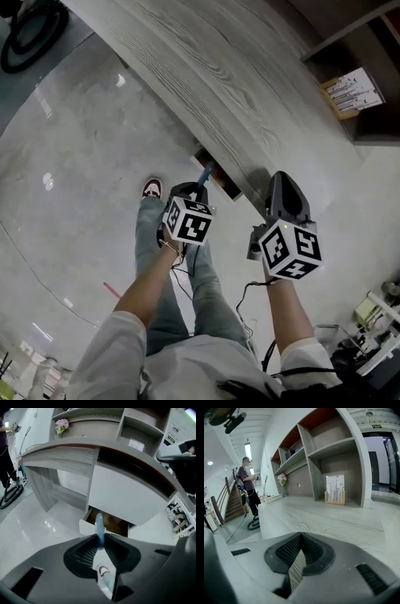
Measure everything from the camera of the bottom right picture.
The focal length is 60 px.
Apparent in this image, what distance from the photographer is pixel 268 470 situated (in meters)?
1.484

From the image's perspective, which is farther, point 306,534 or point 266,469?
point 266,469

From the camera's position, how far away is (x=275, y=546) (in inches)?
2.35

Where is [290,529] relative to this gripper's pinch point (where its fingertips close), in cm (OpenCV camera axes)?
(-2.6, 2.2, 6.2)

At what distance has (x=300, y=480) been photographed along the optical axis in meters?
0.567

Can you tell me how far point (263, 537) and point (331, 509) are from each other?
26.9cm

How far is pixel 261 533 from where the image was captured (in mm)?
166

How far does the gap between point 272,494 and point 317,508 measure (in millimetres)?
2110

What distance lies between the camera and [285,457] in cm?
46.2

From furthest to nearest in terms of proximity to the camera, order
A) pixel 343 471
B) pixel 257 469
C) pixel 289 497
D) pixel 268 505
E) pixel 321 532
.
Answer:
pixel 257 469 > pixel 289 497 > pixel 268 505 > pixel 343 471 > pixel 321 532

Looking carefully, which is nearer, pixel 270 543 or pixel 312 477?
pixel 270 543

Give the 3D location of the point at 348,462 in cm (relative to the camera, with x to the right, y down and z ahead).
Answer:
(26.2, -24.3, 22.2)

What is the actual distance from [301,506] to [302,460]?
0.401 meters

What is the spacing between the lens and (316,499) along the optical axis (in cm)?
36.2

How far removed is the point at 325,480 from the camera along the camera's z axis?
0.379 m

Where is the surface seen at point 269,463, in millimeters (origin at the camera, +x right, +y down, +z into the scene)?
(-868, -1141, 1210)

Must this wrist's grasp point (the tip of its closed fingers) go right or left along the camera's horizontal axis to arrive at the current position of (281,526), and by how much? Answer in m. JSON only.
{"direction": "left", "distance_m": 0.061}

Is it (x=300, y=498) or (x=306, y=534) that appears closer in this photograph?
(x=306, y=534)

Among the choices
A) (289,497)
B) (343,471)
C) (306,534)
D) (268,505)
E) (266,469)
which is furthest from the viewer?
(266,469)

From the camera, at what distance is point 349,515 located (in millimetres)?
162

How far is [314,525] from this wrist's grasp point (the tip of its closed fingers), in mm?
74

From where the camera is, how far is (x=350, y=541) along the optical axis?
0.298 ft

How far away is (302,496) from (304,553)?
1.581 ft

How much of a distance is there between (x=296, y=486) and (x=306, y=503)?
38.6cm

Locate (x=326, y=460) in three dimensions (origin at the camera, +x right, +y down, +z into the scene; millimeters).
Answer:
(166, -301, 308)

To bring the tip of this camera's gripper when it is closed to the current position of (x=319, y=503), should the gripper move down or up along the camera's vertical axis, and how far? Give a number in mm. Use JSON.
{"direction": "up", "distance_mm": 63}

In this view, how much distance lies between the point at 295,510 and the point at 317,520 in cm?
13.6
